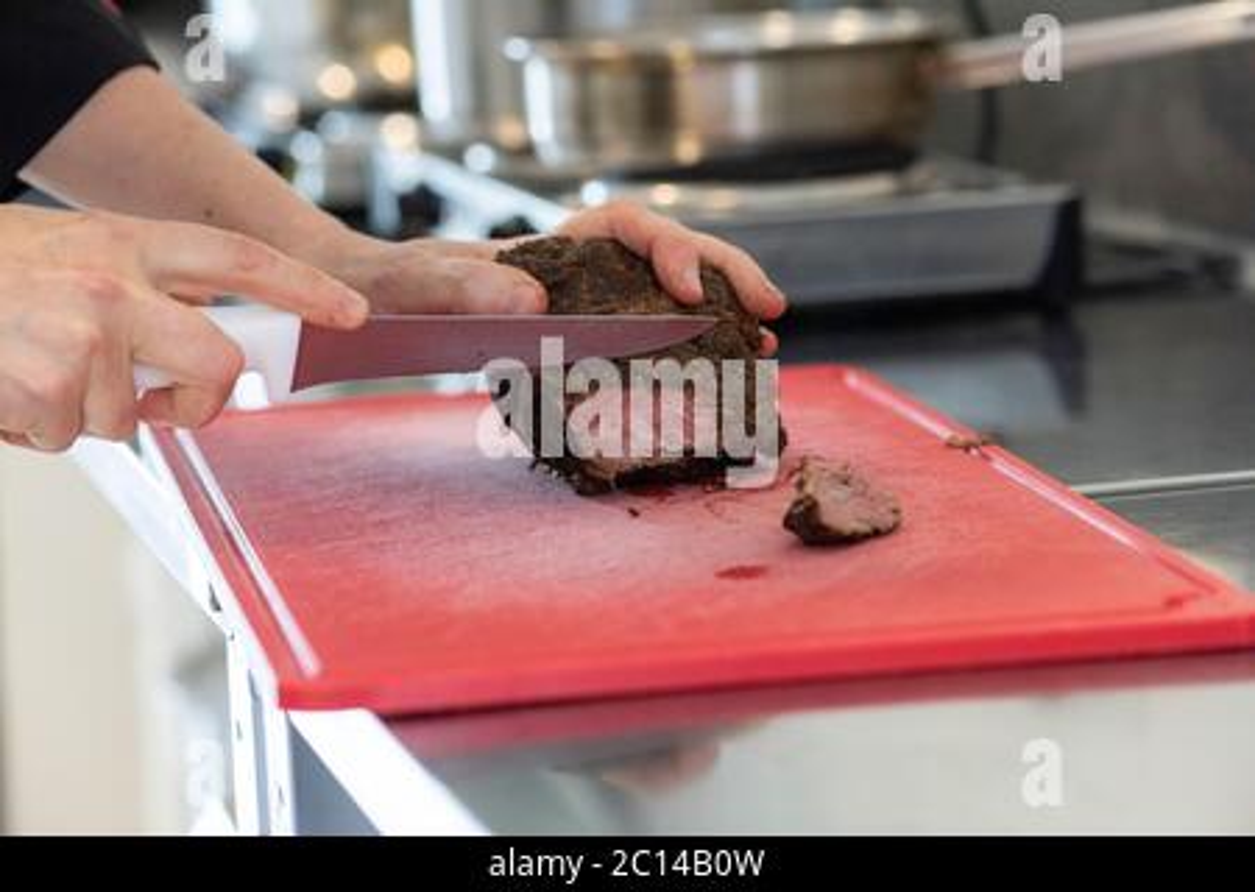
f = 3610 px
I need to know which is nearer the camera, the cooking hob at (x=787, y=221) or the knife at (x=425, y=347). Tell me briefly.
The knife, it seems.

Before the grasp: does the knife at (x=425, y=347) fit within a 0.2 ft grip aperture? Yes or no?
Yes

